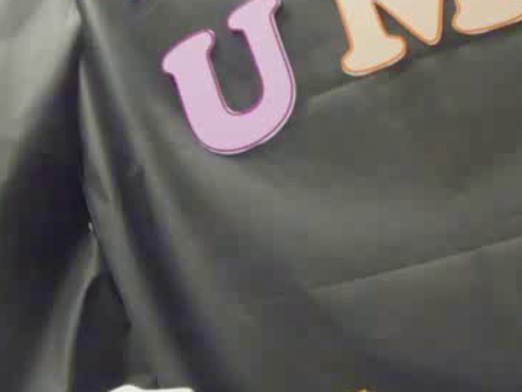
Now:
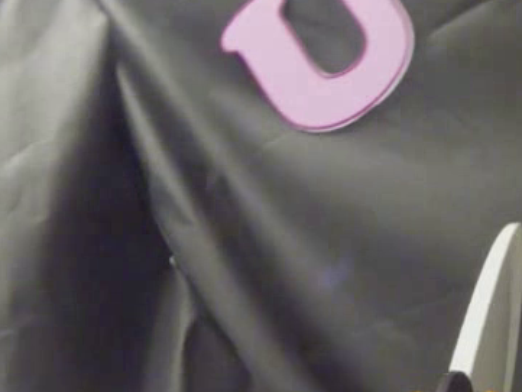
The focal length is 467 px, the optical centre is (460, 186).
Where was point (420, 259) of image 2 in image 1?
[270, 265]
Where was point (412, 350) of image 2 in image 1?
[255, 331]
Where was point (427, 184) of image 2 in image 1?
[277, 211]
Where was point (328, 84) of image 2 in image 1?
[230, 119]
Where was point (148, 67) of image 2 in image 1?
[104, 66]
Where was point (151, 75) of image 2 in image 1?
[105, 74]
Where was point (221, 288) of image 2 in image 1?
[122, 255]
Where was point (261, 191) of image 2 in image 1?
[170, 190]
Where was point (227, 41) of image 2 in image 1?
[166, 64]
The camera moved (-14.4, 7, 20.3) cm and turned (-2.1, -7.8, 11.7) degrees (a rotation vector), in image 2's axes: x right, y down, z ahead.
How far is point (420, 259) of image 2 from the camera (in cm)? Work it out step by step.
Match in image 1: (270, 265)
Lens distortion: too large to triangulate
Depth ≈ 54.4 cm
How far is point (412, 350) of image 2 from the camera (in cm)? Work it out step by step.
Match in image 1: (255, 331)
Lens distortion: too large to triangulate
Depth ≈ 54.6 cm
